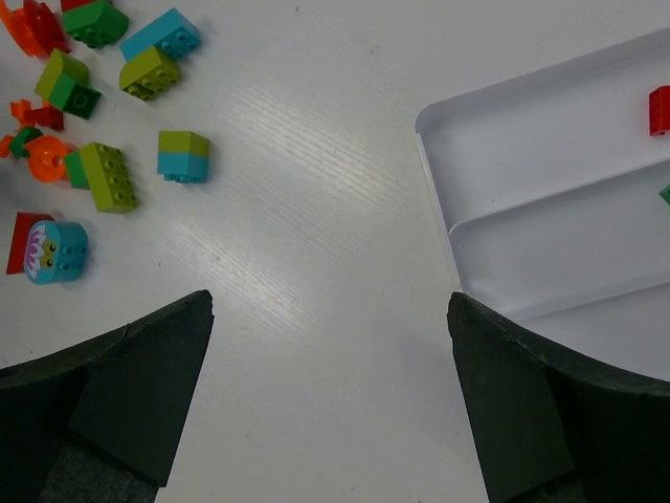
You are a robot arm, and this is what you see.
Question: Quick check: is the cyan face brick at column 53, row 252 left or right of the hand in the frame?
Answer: left

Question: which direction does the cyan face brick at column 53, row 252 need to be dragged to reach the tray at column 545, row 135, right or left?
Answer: right

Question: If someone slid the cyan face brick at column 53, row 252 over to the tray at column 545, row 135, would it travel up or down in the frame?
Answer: up

